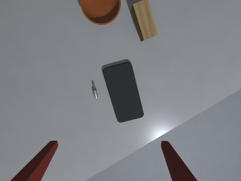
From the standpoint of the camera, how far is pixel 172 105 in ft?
1.181

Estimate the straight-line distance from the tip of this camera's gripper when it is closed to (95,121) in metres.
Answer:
0.248

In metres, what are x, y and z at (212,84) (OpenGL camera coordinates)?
(0.232, 0.016, -0.347)

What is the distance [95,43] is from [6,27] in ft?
0.657

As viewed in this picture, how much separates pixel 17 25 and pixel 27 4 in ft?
0.166

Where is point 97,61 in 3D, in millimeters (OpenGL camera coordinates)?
(-54, 68, -329)

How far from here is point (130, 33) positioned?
12.35 inches

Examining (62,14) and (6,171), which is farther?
(6,171)

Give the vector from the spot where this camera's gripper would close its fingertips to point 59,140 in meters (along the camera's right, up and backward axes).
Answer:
(-0.159, -0.089, -0.253)

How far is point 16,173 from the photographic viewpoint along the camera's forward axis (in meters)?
0.411

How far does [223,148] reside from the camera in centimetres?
130.8

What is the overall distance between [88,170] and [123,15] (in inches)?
16.86

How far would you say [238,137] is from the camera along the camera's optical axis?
4.202 ft

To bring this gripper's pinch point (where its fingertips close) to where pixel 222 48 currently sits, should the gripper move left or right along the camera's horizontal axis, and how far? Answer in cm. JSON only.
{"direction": "right", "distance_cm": 25.0}

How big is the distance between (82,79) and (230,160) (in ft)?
5.559

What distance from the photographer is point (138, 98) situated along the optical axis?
1.134ft

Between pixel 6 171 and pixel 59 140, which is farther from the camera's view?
pixel 6 171

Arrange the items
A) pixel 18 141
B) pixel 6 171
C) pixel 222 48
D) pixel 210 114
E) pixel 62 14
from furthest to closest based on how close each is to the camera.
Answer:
pixel 210 114 > pixel 6 171 > pixel 18 141 > pixel 222 48 > pixel 62 14

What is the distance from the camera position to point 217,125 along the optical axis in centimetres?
124.4

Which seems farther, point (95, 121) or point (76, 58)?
point (95, 121)

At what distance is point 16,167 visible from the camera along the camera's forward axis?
0.406 metres

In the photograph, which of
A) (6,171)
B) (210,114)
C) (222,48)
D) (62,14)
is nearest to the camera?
(62,14)

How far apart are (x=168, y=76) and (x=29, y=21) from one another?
13.51 inches

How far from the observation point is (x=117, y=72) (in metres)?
0.328

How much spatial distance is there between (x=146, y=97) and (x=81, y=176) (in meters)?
0.310

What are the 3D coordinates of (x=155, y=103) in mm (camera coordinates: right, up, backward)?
(91, -35, -359)

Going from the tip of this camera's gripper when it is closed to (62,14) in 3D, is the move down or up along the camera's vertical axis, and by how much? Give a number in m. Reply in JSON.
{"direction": "up", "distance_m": 0.217}
